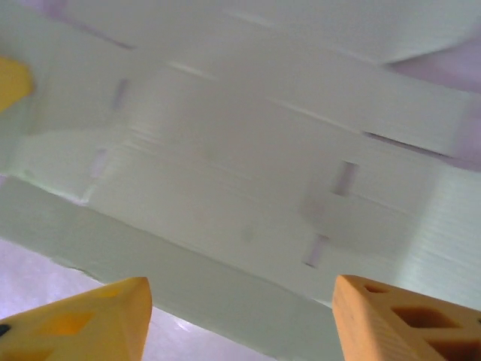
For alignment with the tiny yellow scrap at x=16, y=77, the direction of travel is left.
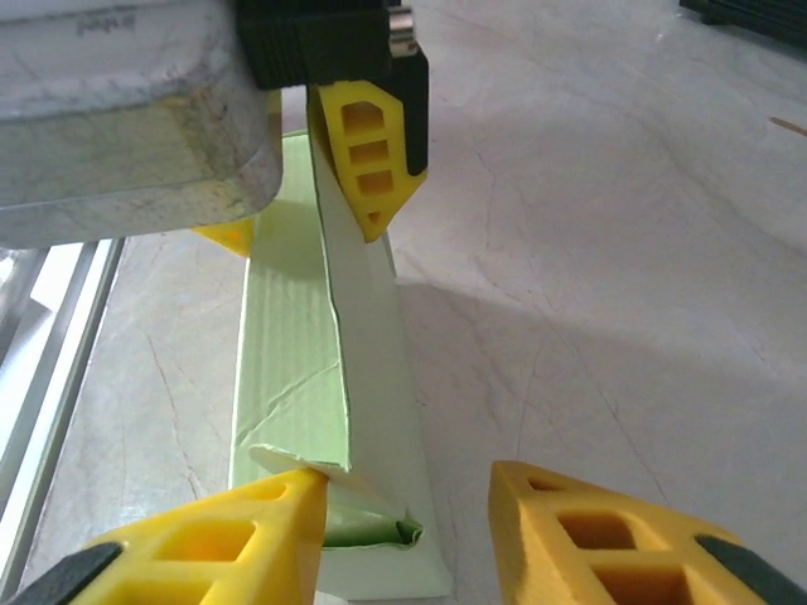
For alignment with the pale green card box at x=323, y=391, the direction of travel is left.
